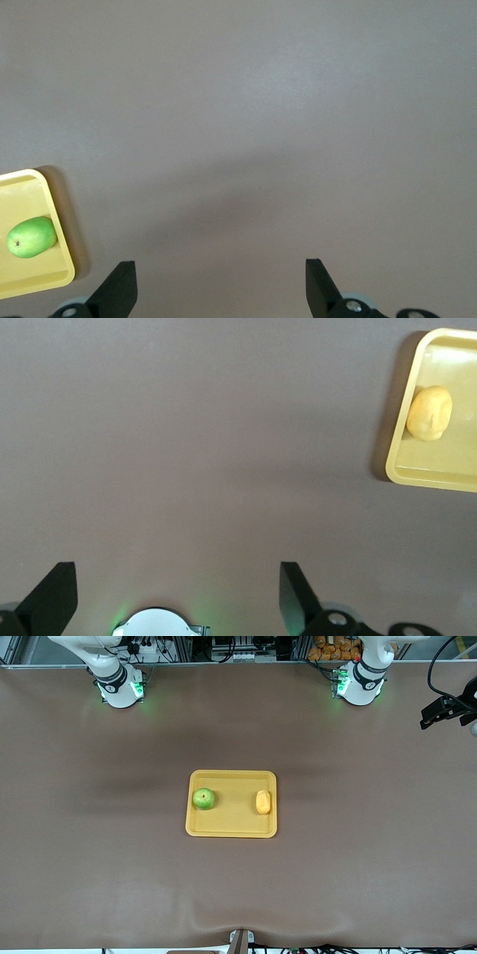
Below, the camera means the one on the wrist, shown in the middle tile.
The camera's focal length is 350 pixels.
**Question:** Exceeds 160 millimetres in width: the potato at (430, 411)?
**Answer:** no

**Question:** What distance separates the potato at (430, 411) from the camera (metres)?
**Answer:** 0.557 metres

